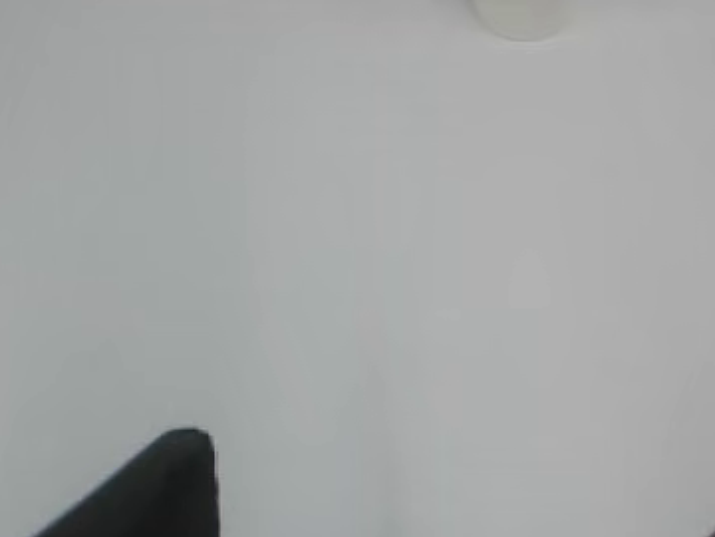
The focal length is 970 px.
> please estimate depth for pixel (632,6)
520 mm
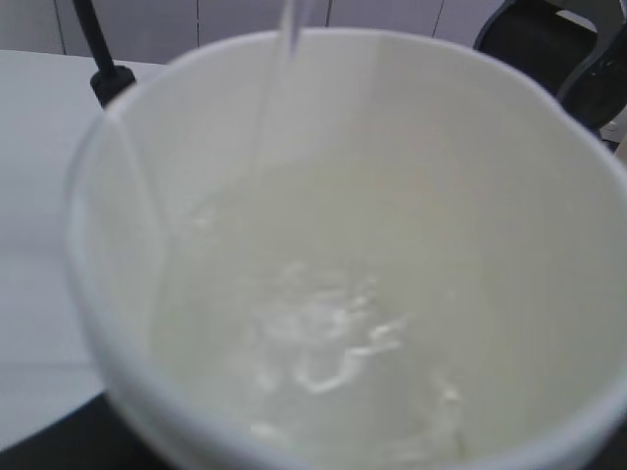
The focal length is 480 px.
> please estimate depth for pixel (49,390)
280 mm
